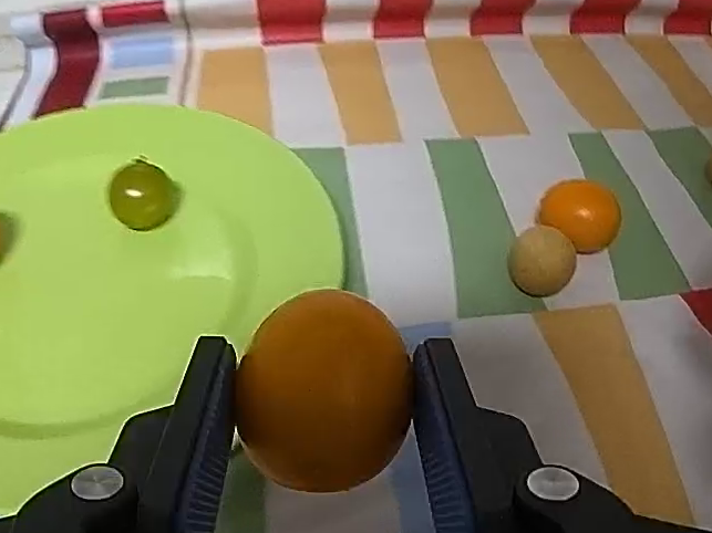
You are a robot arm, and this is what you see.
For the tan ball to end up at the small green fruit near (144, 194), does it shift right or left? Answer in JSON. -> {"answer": "left"}
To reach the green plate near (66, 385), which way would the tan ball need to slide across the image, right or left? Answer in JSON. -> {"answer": "left"}
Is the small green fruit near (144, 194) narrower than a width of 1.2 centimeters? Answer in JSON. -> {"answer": false}
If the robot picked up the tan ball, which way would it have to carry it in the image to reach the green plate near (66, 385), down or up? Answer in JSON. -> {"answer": "down"}
